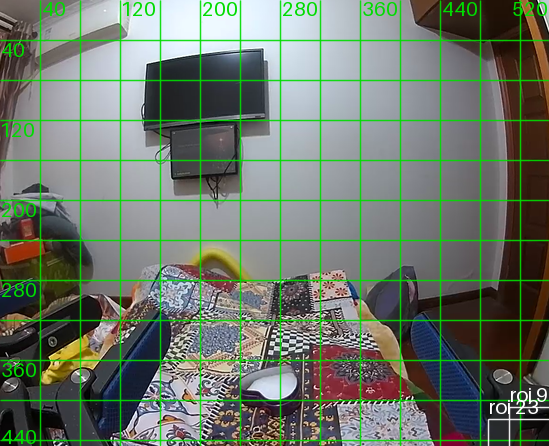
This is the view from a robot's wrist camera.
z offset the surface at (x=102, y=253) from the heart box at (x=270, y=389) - 1.33 m
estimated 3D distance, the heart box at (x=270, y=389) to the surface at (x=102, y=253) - 1.77 m
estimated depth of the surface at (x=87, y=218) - 1.69 m
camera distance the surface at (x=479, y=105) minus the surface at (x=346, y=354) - 1.09 m
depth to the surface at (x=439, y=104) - 1.61 m
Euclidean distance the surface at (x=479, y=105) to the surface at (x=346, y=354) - 2.08 m
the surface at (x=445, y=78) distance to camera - 1.58 m
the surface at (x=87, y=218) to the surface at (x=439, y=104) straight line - 2.51 m
